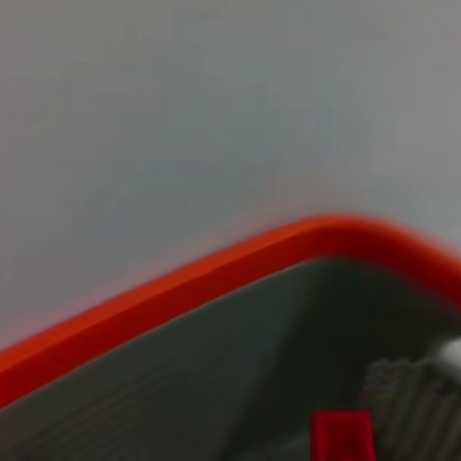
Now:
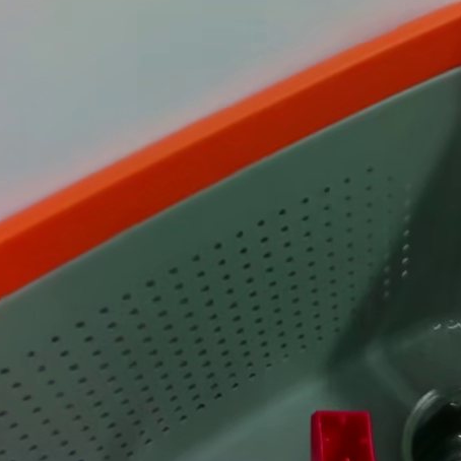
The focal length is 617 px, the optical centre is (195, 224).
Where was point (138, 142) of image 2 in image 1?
[78, 307]
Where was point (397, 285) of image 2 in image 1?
[268, 405]
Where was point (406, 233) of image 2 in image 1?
[276, 365]
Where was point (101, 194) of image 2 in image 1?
[46, 350]
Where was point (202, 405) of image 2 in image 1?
out of view
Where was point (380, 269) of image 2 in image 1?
[255, 393]
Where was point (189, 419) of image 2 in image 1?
out of view
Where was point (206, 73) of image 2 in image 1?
[135, 256]
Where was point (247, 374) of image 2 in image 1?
out of view
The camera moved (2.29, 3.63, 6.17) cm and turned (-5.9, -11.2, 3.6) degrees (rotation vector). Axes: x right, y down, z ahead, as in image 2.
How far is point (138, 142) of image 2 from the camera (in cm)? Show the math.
Match in image 1: (78, 307)
Lens distortion: small
Corrected for the turn = (78, 307) rotated by (5.9, 11.2, -3.6) degrees = (204, 245)
Disparity in y = 245 − 142 = 103 px
Pixels from centre = 245 − 224 = 21 px
Depth = (focal length × move down − pixels from centre × move ahead) / disparity = (617 × 3.63 − 21 × 6.17) / 103 = (2239.71 − 129.57) / 103 = 2110.14 / 103 = 20.5 cm
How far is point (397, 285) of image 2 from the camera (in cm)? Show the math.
Match in image 1: (268, 405)
Lens distortion: small
Corrected for the turn = (268, 405) rotated by (5.9, 11.2, -3.6) degrees = (401, 335)
Disparity in y = 335 − 285 = 50 px
Pixels from centre = 335 − 224 = 111 px
Depth = (focal length × move down − pixels from centre × move ahead) / disparity = (617 × 3.63 − 111 × 6.17) / 50 = (2239.71 − 684.87) / 50 = 1554.84 / 50 = 31.1 cm
